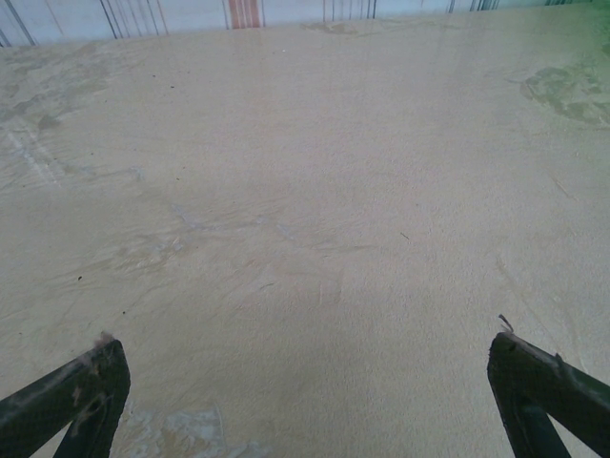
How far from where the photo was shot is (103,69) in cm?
32.5

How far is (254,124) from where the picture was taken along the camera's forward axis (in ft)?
0.874

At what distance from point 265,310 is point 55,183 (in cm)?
16.6

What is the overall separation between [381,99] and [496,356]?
0.755ft

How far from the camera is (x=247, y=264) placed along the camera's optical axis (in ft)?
0.631

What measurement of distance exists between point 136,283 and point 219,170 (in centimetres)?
8.8

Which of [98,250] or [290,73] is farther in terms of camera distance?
[290,73]

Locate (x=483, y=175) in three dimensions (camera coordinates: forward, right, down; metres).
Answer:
(0.227, 0.112, -0.032)

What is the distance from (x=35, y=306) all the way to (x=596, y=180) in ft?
1.043

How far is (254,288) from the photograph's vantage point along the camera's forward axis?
18.4cm

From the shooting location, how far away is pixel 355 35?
1.141ft

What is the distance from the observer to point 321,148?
24.7cm

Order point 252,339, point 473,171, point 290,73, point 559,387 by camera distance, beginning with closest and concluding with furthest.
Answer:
point 559,387 < point 252,339 < point 473,171 < point 290,73

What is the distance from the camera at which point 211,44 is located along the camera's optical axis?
34.6 centimetres

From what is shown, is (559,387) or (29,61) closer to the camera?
(559,387)

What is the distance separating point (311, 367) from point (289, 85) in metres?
0.222

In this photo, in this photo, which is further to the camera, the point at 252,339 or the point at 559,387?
the point at 252,339

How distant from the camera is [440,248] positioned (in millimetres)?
195

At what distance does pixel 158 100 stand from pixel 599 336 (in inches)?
12.29

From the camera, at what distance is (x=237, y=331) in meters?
0.170

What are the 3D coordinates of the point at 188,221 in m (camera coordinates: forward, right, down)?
(0.212, -0.064, -0.003)

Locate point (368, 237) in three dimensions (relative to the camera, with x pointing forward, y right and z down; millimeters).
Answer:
(201, 36, 6)

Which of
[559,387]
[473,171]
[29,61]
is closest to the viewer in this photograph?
[559,387]
